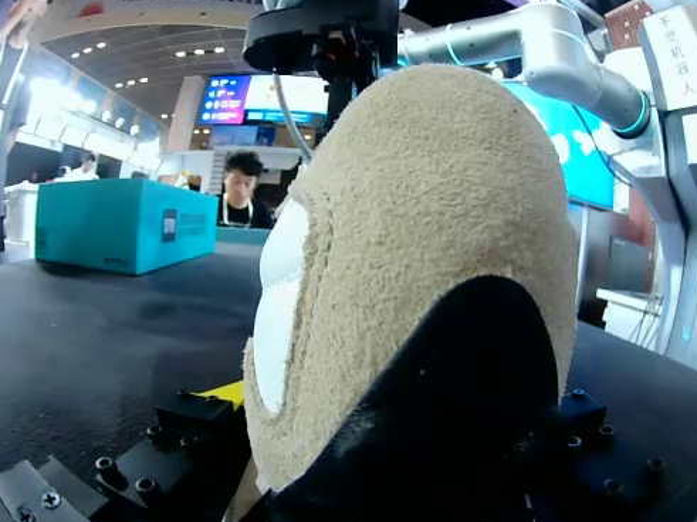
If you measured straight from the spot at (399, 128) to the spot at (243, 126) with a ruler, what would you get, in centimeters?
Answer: 616.3 cm
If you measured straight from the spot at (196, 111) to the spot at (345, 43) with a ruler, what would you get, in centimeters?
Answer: 663.8 cm
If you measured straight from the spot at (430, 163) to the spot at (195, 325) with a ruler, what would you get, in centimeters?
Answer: 24.2 cm
